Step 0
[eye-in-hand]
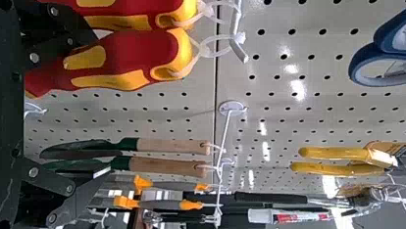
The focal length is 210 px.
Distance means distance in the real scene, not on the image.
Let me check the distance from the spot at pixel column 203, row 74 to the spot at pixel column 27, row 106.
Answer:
25.2cm
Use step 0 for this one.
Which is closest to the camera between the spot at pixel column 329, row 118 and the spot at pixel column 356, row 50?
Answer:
The spot at pixel column 356, row 50
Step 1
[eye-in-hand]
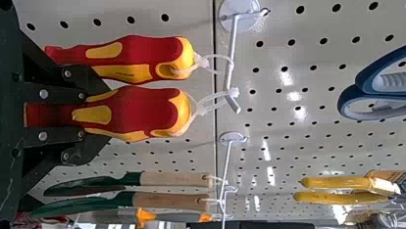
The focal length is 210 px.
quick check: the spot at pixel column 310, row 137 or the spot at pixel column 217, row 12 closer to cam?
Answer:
The spot at pixel column 217, row 12
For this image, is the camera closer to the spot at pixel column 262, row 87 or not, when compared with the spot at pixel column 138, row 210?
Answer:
Yes
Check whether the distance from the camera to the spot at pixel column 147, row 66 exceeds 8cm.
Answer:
Yes
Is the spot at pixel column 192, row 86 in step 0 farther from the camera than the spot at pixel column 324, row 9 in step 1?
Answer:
Yes
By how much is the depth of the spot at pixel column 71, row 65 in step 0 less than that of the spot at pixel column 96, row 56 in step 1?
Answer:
2.1cm
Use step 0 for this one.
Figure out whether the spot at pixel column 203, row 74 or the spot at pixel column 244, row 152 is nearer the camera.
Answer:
The spot at pixel column 203, row 74
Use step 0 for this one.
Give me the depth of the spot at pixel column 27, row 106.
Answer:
29.3cm
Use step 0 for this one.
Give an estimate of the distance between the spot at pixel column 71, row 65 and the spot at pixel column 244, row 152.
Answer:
34.4cm
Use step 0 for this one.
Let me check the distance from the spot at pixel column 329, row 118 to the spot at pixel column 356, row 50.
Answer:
12.3cm
